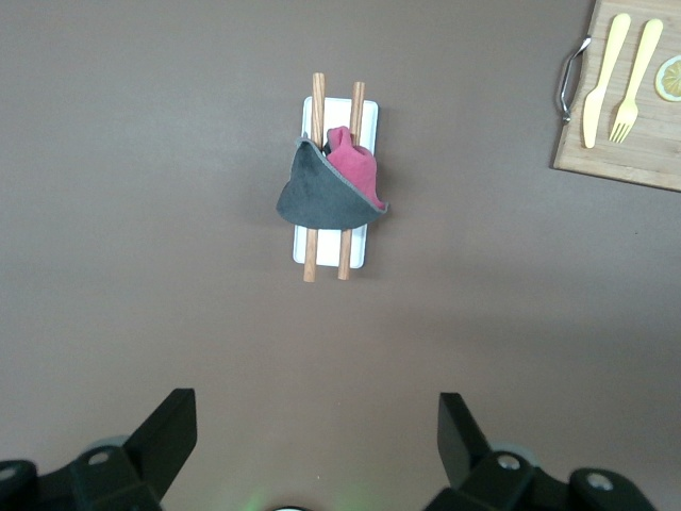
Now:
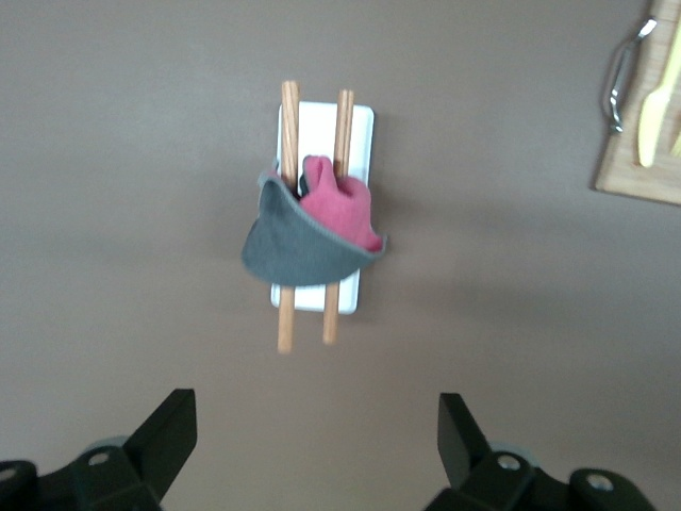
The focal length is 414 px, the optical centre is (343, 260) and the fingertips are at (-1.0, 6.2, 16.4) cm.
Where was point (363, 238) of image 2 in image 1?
[371, 194]
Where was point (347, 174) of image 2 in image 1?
[359, 144]
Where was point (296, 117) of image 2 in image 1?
[322, 100]
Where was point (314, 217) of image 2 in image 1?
[337, 169]
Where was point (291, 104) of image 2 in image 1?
[319, 90]
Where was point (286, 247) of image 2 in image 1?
[314, 193]
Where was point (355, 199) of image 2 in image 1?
[367, 157]
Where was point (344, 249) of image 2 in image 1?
[357, 197]
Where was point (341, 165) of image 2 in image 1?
[354, 138]
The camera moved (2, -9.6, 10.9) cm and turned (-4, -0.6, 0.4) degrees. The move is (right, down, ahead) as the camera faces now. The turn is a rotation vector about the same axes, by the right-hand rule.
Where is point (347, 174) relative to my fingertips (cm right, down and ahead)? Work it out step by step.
In image 1: (359, 144)
Lens distortion: small
Corrected for the turn = (359, 144) rotated by (4, 0.6, -0.4) degrees = (363, 112)
Shift in y = 112 - 174 = -62 px
Pixels from centre = 112 - 260 = -148 px
Depth = (focal length * move down - pixels from centre * move ahead) / shift = (414 * (-9.6) - (-148) * 10.9) / (-62) = (-3974.4 - (-1613.2)) / (-62) = -2361.2 / (-62) = 38.1 cm
Right of the camera = (x - centre x) * depth / focal length = (347 - 343) * 38.1 / 414 = 0.4 cm
Down from the camera = (y - centre y) * depth / focal length = (174 - 260) * 38.1 / 414 = -7.9 cm
From the fingertips = (right, down, depth) - fingertips = (0.4, -7.9, 38.1) - (-1.0, 6.2, 16.4) = (1.4, -14.1, 21.7) cm
If I closed now, would that point be between the fingertips? no
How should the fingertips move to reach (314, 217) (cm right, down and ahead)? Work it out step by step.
In image 1: (337, 169)
Lens distortion: small
Corrected for the turn = (337, 169) rotated by (4, 0.6, -0.4) degrees = (341, 138)
Shift in y = 138 - 217 = -79 px
Pixels from centre = 138 - 260 = -122 px
Depth = (focal length * move down - pixels from centre * move ahead) / shift = (414 * (-9.6) - (-122) * 10.9) / (-79) = (-3974.4 - (-1329.8)) / (-79) = -2644.6 / (-79) = 33.5 cm
Right of the camera = (x - centre x) * depth / focal length = (314 - 343) * 33.5 / 414 = -2.3 cm
Down from the camera = (y - centre y) * depth / focal length = (217 - 260) * 33.5 / 414 = -3.5 cm
From the fingertips = (right, down, depth) - fingertips = (-2.3, -3.5, 33.5) - (-1.0, 6.2, 16.4) = (-1.3, -9.7, 17.1) cm
If I closed now, would that point be between the fingertips? no
